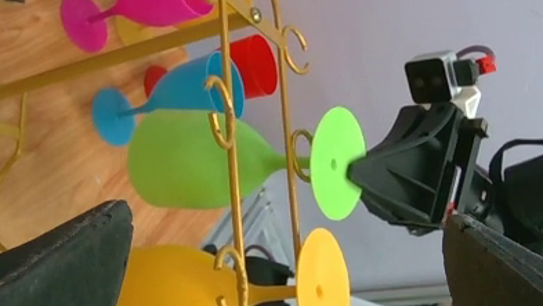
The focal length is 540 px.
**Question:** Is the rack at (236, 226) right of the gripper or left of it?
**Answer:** left

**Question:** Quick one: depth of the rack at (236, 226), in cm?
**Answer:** 25.9

